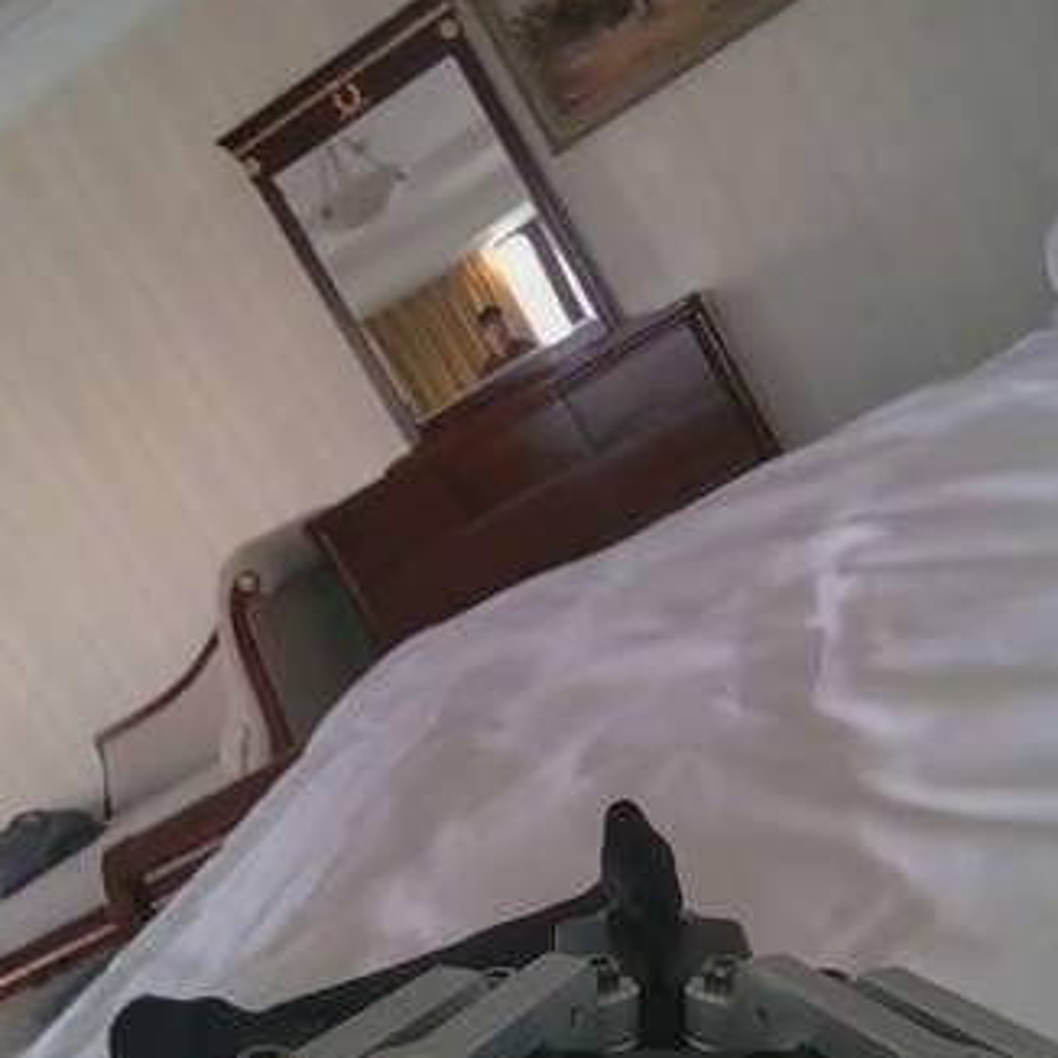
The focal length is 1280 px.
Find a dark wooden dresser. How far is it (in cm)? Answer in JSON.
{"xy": [579, 452], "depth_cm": 316.4}
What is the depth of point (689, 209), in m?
3.399
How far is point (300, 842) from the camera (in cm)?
100.4
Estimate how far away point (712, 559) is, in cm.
114.9
